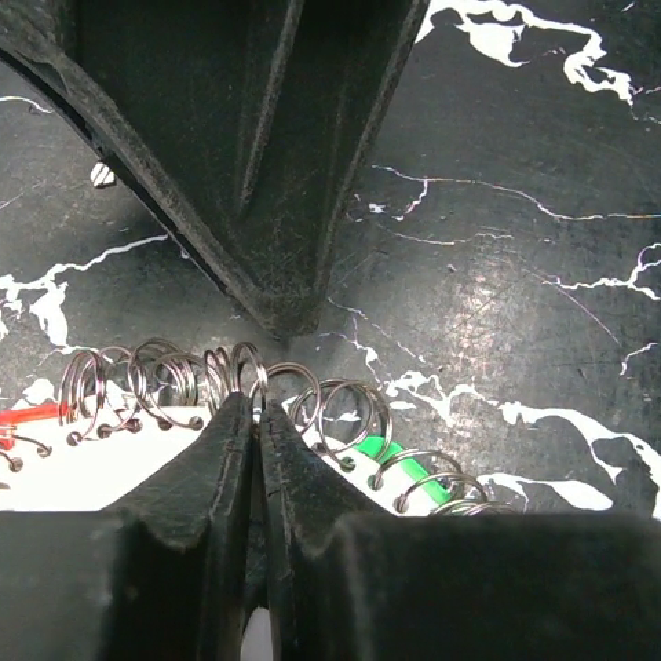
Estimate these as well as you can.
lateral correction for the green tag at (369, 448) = 31 mm right.
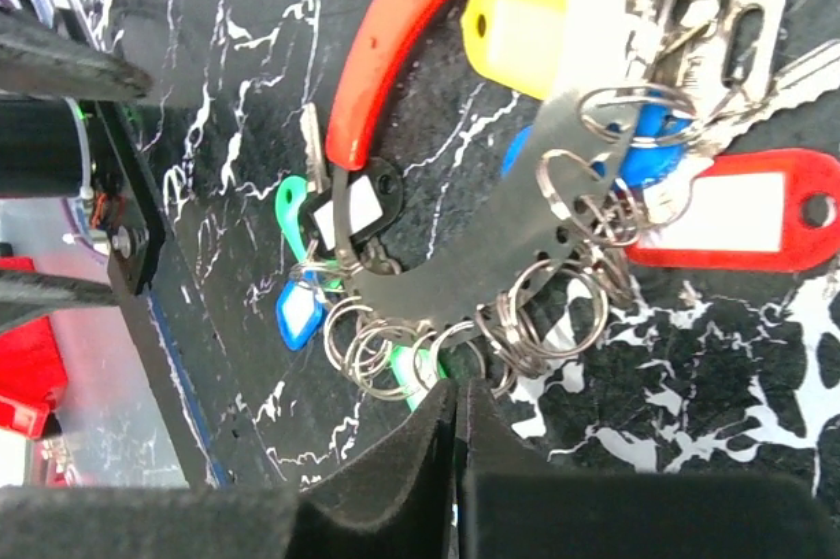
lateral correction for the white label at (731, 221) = 55 mm right.
